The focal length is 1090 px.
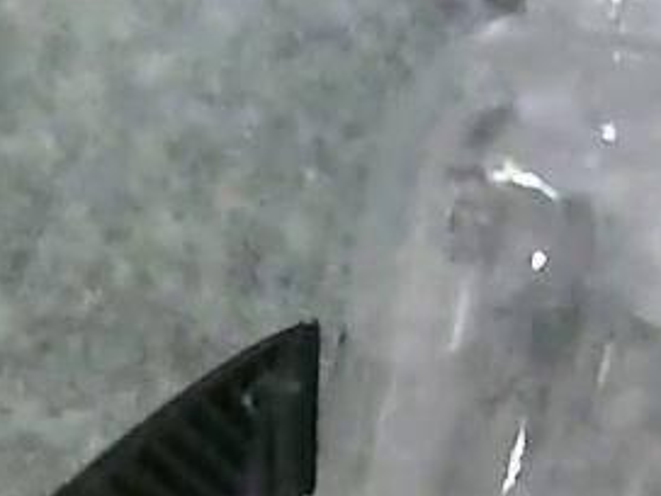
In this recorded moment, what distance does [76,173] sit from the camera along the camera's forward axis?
12.4 centimetres

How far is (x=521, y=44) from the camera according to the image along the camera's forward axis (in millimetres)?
122

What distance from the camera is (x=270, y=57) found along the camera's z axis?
0.121m

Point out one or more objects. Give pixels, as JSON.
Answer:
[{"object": "clear uncapped bottle", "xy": [574, 215]}]

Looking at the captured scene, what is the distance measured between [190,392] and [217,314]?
17mm

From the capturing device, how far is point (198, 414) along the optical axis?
0.112 m

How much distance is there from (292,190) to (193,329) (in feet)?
0.067

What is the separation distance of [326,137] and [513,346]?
3.2 centimetres

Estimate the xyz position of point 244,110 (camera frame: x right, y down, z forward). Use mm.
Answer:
(-10, -15, 123)

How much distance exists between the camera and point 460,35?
121 millimetres

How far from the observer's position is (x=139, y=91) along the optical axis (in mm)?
121

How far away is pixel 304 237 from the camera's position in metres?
0.128

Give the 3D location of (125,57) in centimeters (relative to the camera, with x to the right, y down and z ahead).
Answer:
(-2.2, -2.1, 12.0)

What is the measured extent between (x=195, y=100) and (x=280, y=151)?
0.036ft

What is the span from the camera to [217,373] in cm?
12.1
